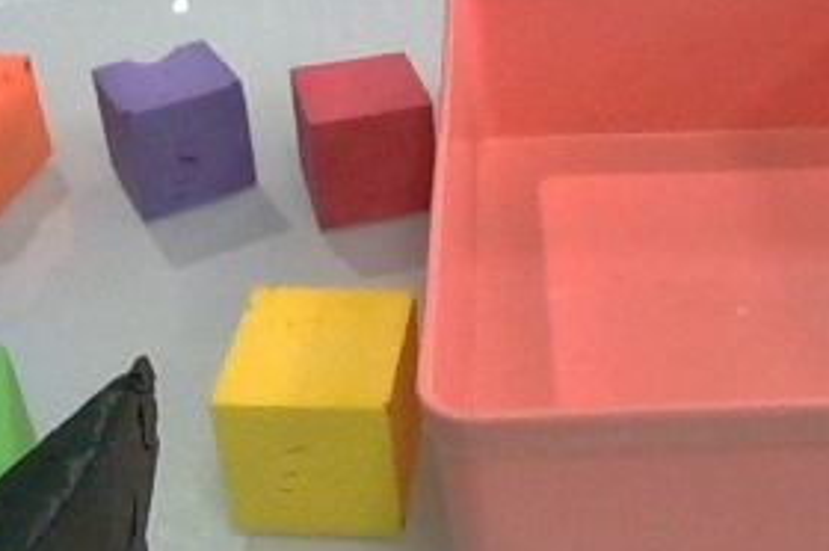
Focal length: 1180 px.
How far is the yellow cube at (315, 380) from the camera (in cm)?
40.8
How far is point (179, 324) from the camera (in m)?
0.520
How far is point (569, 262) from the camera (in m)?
0.548
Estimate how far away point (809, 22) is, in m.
0.614
